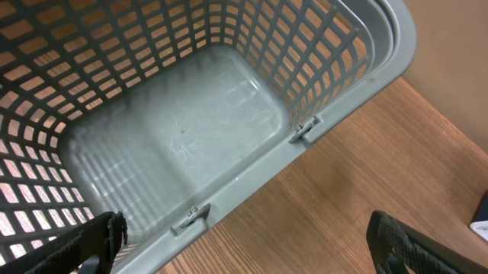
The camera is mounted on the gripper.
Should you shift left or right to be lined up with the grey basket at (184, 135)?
left
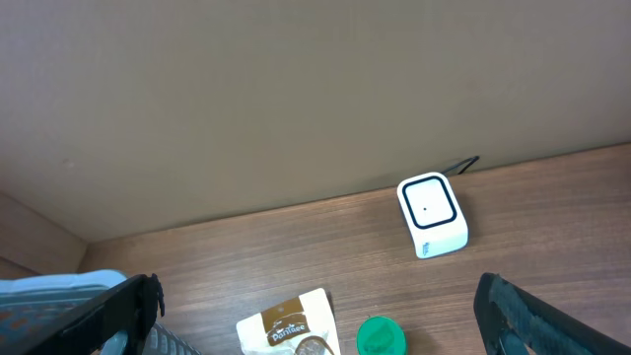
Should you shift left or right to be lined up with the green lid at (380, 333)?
right
